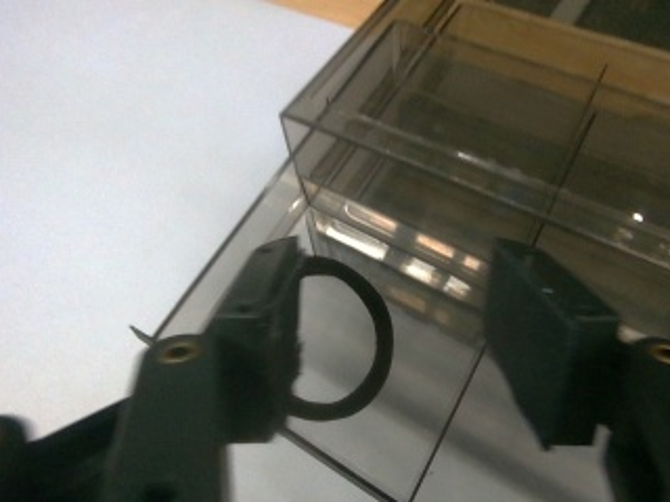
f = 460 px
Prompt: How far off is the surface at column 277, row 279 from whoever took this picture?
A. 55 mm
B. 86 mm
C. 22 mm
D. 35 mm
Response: B

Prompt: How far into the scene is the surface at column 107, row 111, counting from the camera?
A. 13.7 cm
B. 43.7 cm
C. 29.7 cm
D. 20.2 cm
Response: C

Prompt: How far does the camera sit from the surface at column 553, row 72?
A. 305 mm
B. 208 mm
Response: B

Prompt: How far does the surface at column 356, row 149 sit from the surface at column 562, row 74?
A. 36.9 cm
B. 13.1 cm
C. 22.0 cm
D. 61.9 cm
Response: B

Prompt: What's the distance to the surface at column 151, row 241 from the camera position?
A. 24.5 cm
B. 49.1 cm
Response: A

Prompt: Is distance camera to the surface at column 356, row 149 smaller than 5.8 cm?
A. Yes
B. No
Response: B

